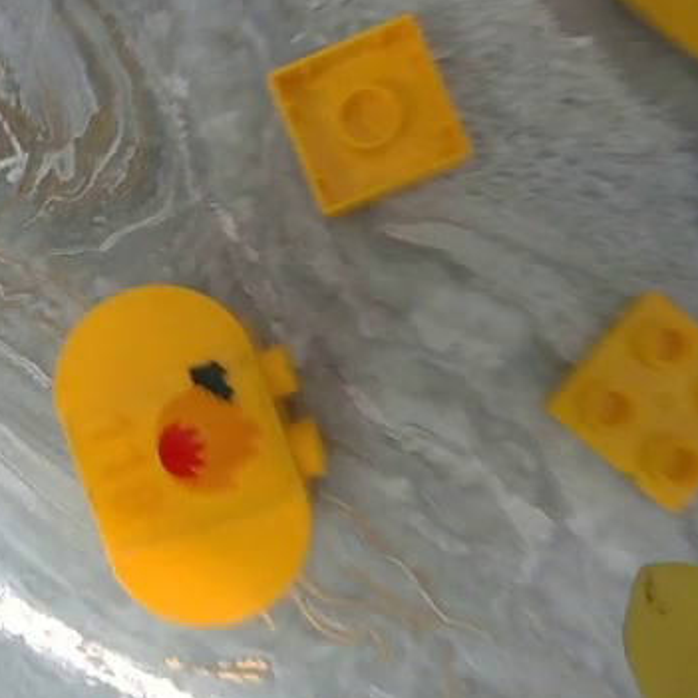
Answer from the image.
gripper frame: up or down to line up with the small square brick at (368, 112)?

Up.

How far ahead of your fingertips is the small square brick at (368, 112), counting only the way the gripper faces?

0.092 metres forward.

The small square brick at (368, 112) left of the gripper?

No.

